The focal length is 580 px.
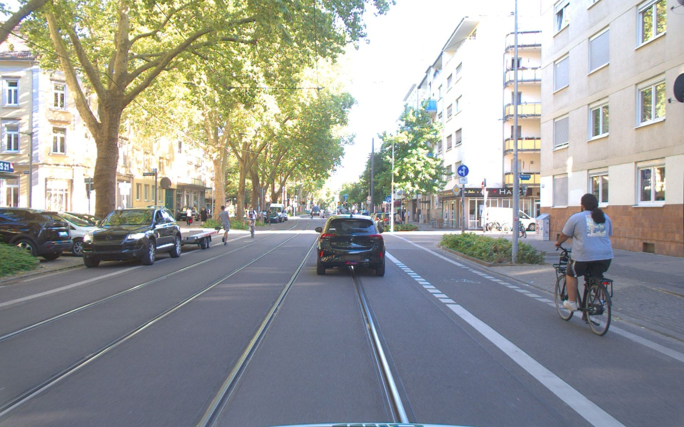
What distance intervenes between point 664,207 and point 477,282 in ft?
31.3

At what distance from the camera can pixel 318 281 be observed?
1291 cm

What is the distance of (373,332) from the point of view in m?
7.48

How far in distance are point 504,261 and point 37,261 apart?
1408 centimetres

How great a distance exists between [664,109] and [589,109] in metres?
5.58

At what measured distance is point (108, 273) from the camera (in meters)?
15.1

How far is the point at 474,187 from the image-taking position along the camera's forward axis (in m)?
48.6

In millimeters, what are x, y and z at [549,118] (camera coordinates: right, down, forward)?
(10485, -4537, 29914)

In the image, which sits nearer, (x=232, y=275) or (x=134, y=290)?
(x=134, y=290)

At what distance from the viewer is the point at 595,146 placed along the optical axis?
24.6m

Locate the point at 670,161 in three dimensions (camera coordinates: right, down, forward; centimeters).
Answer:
(1074, -155, 1912)

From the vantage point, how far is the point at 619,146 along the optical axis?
22.5 meters

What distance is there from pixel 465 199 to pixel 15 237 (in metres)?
37.5

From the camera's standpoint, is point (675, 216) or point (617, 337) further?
point (675, 216)

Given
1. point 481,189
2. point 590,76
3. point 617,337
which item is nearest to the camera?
point 617,337

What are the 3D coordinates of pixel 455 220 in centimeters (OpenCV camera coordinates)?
(991, 92, 5293)

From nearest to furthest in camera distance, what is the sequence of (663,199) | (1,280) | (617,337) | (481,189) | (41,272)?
(617,337)
(1,280)
(41,272)
(663,199)
(481,189)

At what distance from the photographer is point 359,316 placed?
8.56m

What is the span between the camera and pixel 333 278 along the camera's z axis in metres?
13.4

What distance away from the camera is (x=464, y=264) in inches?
747

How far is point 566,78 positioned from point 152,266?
69.5 ft

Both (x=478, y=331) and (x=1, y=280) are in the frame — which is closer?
(x=478, y=331)

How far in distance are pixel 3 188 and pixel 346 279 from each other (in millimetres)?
41913
